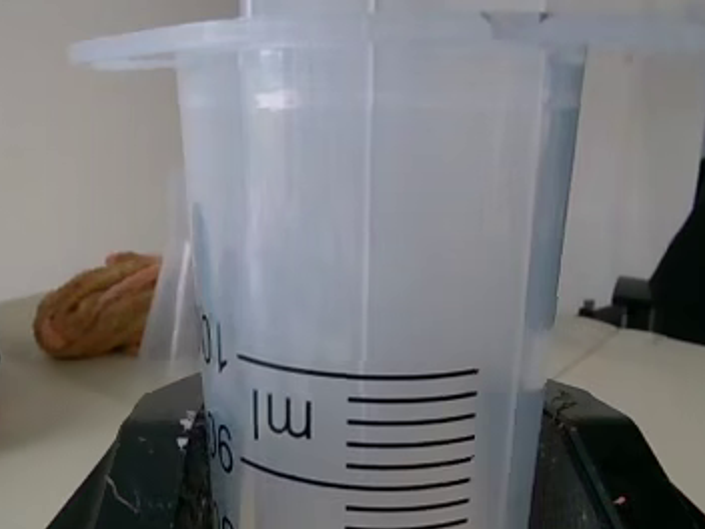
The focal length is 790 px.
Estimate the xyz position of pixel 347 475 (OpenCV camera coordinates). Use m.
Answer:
(0.000, 0.020, 0.073)

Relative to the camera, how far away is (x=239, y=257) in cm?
7.5

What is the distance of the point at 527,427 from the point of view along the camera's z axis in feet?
0.255

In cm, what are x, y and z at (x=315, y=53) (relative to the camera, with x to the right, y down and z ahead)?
(-0.3, -1.8, 6.9)

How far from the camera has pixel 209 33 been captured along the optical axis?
0.072 metres

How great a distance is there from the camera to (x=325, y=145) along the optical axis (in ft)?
0.230

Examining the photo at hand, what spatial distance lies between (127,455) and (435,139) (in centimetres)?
4.0

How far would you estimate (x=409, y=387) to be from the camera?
0.235ft

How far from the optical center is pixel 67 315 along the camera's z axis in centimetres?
45.0

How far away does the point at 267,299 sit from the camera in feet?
0.240

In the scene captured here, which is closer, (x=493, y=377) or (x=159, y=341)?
(x=493, y=377)

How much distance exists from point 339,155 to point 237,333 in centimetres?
2.0

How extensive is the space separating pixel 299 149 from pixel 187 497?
0.110ft

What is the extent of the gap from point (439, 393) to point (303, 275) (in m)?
0.016

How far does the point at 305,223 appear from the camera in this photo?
71 millimetres

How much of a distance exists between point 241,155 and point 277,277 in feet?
0.039

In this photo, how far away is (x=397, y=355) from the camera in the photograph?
0.071m

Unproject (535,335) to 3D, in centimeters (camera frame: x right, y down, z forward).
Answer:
(1.7, 0.7, 7.6)

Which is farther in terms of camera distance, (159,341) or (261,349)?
(159,341)

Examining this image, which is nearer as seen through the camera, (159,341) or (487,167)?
(487,167)

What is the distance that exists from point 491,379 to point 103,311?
1.370 ft
